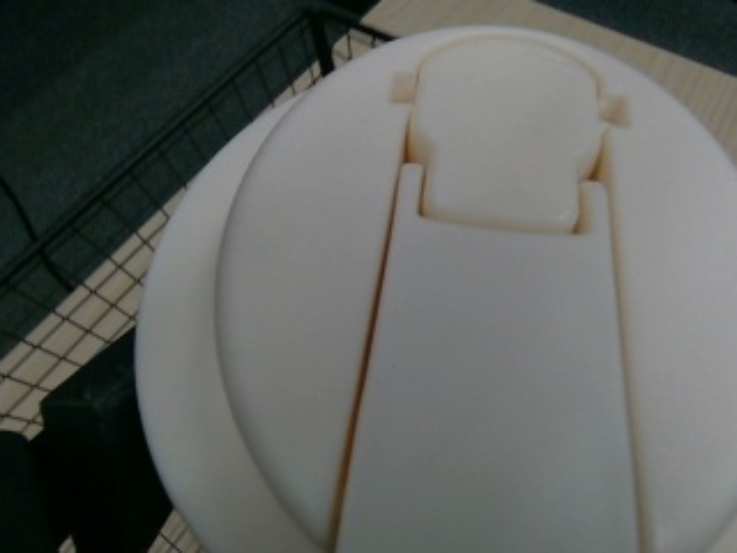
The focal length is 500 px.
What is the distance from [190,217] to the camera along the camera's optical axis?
0.081 metres

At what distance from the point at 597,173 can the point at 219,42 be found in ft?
5.227

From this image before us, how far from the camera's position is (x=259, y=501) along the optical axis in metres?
0.059

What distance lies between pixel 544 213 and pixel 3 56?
1924 millimetres

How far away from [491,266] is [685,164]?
3.4 cm

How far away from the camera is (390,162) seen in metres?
0.070

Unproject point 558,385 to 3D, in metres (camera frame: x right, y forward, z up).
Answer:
(0.021, 0.052, -0.012)

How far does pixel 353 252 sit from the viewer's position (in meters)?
0.064

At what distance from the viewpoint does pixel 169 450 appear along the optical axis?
0.064 m

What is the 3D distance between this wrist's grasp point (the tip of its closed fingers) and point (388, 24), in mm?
405

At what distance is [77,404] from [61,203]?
138.9cm

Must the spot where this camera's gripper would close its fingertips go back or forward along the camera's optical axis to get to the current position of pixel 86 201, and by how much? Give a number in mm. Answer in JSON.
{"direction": "forward", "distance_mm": 64}

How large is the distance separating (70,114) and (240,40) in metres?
0.493

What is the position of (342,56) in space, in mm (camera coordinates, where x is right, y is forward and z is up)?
(-22, 429, 188)

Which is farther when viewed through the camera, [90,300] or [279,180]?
[90,300]

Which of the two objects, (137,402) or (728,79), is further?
(728,79)

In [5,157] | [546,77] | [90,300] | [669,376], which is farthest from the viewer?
[5,157]

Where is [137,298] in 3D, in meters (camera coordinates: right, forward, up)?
(-0.152, 0.345, -0.015)

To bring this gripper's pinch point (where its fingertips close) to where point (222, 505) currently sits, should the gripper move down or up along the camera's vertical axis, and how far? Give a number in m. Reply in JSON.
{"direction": "down", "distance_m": 0.019}

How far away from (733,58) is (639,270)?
1413mm

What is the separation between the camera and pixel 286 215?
68mm

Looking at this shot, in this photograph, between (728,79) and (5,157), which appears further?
(5,157)

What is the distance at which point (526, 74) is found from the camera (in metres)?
0.075

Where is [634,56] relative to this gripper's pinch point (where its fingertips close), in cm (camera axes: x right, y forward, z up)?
(20.0, 28.1, 19.0)

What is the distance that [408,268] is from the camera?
0.199 ft

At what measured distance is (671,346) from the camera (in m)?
0.054

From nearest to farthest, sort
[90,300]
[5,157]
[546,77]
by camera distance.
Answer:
[546,77]
[90,300]
[5,157]
